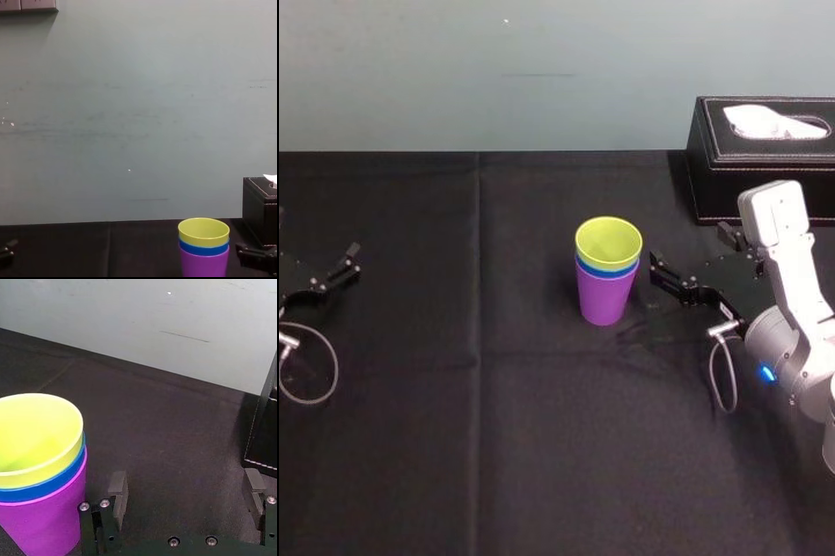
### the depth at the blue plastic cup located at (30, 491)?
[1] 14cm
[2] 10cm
1

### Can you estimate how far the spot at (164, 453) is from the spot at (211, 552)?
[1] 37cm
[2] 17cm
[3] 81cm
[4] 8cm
2

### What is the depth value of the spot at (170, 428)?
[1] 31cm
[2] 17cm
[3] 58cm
1

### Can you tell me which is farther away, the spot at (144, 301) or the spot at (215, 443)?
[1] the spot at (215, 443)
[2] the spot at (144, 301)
2

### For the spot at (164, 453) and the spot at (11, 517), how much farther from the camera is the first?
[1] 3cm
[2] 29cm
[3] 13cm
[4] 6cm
3

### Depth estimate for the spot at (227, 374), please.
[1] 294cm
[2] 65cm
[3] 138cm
2

